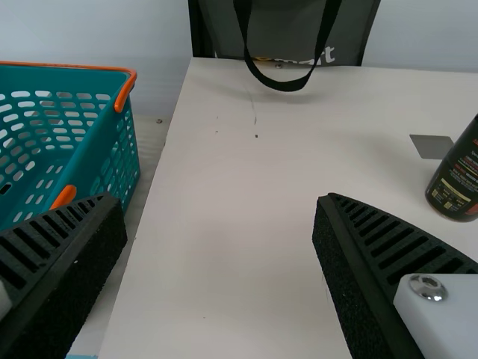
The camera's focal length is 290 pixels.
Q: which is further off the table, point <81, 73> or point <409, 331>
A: point <409, 331>
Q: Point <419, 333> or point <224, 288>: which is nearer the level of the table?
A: point <224, 288>
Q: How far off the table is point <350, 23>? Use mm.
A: 93 mm
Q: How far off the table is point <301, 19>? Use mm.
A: 125 mm
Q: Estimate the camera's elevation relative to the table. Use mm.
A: 278 mm
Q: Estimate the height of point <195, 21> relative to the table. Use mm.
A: 67 mm
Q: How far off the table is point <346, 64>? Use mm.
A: 0 mm
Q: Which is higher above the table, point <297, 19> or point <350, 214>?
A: point <350, 214>
